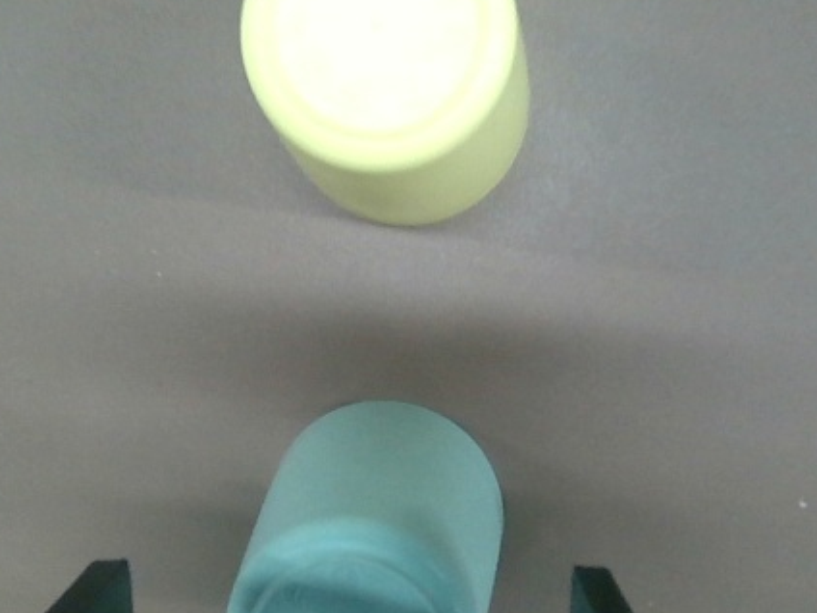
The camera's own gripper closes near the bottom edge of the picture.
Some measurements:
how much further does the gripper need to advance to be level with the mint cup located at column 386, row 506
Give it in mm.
8 millimetres.
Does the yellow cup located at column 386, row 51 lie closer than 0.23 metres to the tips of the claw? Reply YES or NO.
YES.
